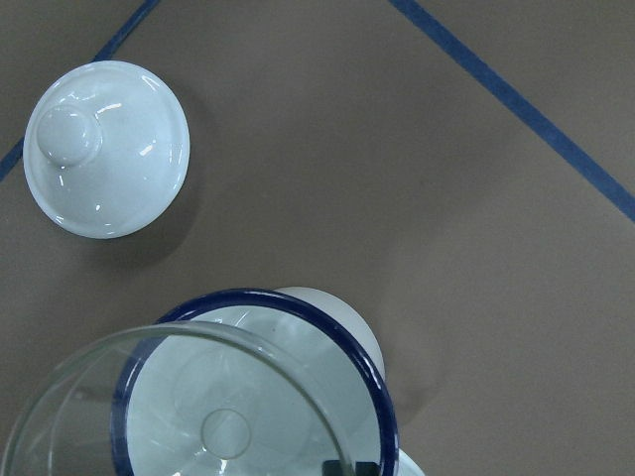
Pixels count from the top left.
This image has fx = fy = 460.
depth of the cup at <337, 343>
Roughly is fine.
approximately 0.18 metres
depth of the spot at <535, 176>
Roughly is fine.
approximately 0.25 metres
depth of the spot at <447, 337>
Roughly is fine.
approximately 0.26 metres
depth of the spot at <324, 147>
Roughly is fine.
approximately 0.27 metres
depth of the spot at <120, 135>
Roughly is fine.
approximately 0.26 metres
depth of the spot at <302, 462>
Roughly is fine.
approximately 0.19 metres
